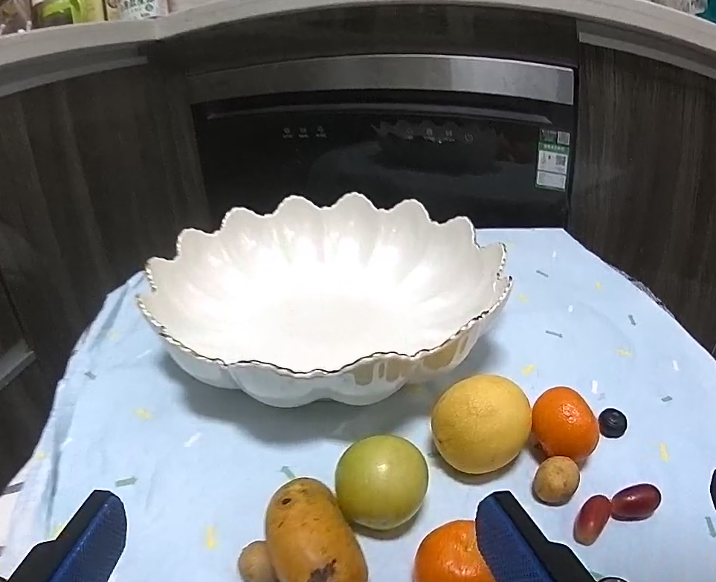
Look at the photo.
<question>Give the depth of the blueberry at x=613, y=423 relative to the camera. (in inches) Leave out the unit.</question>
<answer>10.1</answer>
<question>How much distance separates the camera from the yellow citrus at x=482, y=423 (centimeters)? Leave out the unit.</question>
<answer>22.3</answer>
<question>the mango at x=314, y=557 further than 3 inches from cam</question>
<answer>yes</answer>
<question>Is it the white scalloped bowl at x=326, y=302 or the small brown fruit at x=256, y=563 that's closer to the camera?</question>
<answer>small brown fruit</answer>
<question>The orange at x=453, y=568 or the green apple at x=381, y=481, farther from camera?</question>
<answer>green apple</answer>
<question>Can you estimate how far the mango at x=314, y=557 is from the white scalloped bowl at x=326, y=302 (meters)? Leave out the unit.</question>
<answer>0.269</answer>
